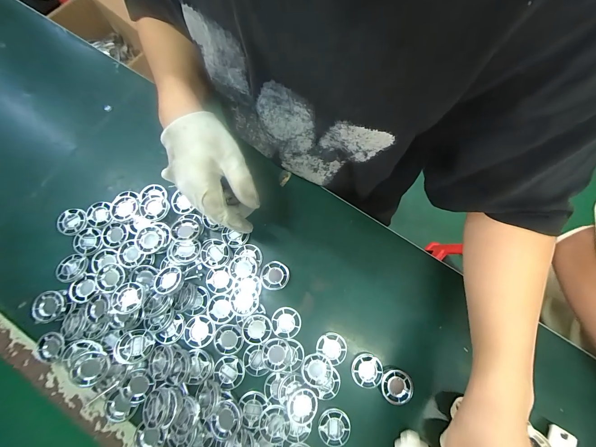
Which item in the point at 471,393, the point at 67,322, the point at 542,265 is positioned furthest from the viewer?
the point at 67,322

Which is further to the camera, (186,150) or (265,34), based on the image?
(186,150)

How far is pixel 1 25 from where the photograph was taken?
49.3 centimetres

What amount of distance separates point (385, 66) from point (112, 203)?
38.0cm

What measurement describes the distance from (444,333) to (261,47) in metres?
0.403

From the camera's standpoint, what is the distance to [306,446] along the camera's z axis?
1.008ft

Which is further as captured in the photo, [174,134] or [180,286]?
[180,286]

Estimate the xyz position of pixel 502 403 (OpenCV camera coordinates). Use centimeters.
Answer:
(18.1, 16.0, 22.5)

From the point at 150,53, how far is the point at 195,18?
14.2 cm

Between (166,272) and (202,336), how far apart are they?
9.8 centimetres

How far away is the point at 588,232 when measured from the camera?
346 mm

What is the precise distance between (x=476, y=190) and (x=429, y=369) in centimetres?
24.0

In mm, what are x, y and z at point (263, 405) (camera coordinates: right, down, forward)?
(-42, 225, 314)

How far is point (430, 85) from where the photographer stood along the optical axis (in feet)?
0.594

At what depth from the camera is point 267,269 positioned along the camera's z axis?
352 mm

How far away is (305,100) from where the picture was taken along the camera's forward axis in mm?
248

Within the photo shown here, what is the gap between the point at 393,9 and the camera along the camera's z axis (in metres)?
0.154

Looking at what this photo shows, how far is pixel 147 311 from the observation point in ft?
1.073

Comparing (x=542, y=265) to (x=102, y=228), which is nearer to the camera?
(x=542, y=265)

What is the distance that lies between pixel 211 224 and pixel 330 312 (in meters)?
0.208

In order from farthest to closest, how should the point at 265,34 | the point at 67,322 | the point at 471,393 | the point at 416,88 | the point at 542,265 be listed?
the point at 67,322 → the point at 542,265 → the point at 471,393 → the point at 265,34 → the point at 416,88

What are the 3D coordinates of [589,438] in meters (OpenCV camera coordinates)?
(0.376, 0.277, 0.328)

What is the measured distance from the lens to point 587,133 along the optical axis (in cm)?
19.3
